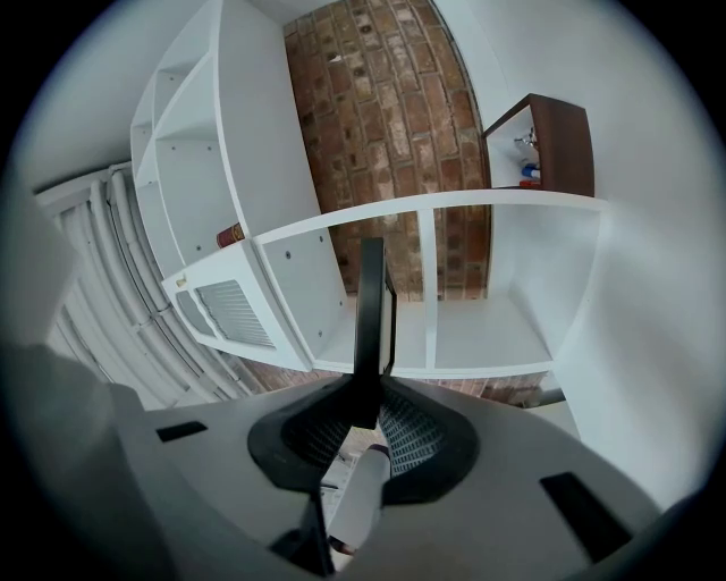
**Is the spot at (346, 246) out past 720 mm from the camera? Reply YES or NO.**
NO

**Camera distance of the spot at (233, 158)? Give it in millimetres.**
Its depth is about 185 mm.

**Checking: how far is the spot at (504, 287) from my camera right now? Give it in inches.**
Roughly 15.0 in from the viewpoint.

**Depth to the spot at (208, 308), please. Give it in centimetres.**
About 37.8 cm.

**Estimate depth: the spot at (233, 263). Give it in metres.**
It's about 0.247 m away.

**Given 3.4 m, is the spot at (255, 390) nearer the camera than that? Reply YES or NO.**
YES

